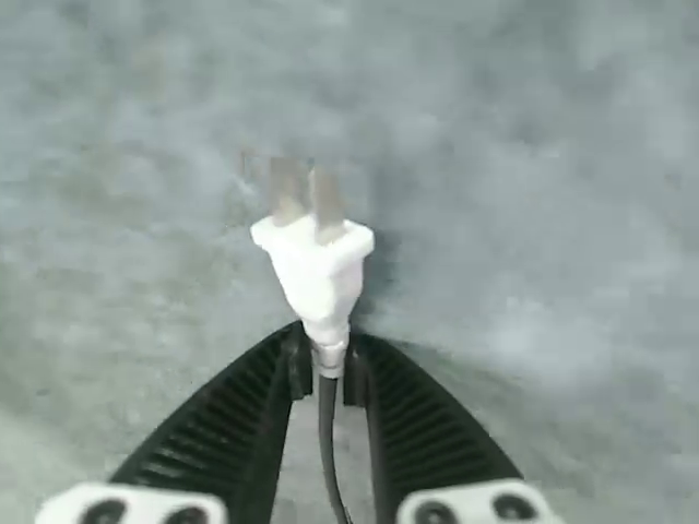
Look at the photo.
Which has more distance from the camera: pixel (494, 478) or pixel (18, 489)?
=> Pixel (18, 489)
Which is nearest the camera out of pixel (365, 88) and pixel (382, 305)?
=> Pixel (365, 88)
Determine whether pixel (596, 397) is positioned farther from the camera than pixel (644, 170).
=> Yep
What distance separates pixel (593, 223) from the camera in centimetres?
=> 8.9 cm
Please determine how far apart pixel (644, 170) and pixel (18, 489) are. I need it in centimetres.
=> 29.7 cm
